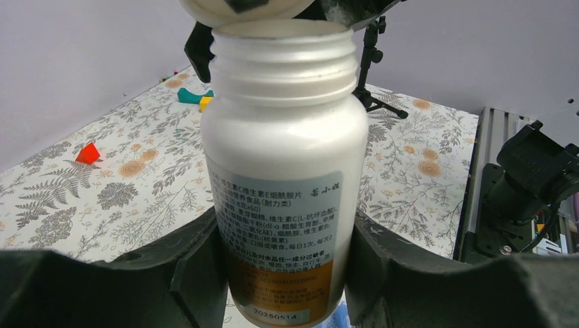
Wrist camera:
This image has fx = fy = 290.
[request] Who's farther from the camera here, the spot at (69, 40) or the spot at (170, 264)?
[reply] the spot at (69, 40)
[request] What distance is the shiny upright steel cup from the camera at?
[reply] not in the image
